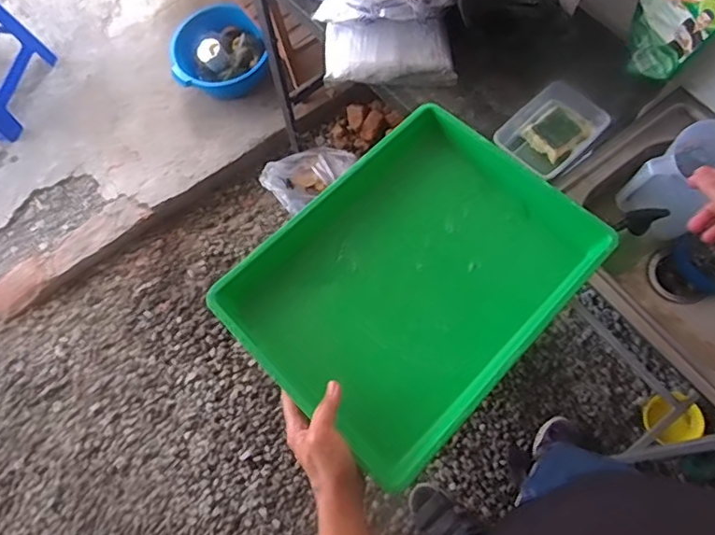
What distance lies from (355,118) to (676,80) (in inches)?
37.40

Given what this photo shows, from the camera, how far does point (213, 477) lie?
1.446 metres

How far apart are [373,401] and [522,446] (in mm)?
883

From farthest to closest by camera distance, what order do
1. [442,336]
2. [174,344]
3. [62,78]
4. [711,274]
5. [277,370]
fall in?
[62,78], [174,344], [711,274], [442,336], [277,370]

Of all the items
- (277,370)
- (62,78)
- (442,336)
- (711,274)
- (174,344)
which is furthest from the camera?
(62,78)

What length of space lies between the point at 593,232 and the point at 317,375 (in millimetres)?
360

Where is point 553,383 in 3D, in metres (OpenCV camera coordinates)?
(0.505, 0.298, 1.464)

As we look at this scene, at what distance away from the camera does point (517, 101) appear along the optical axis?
100.0 cm

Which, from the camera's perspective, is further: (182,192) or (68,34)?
(68,34)

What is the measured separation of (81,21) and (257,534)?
1718mm

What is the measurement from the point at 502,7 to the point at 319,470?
75.0 centimetres

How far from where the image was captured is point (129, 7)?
1928 mm

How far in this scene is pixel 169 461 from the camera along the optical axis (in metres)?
1.468

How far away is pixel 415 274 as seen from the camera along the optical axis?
706mm

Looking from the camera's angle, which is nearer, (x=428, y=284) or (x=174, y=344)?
(x=428, y=284)

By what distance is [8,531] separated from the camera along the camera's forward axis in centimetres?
143.6

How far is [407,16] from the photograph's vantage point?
953 millimetres

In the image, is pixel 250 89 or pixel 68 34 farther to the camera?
pixel 68 34

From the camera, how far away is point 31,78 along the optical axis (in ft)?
5.946

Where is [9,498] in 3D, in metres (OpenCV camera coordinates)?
(-0.887, 0.589, 1.468)

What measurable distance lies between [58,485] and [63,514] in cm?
7.3

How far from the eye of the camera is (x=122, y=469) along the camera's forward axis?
148.4 cm

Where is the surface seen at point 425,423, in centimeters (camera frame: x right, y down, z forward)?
(8.1, 18.4, 67.4)
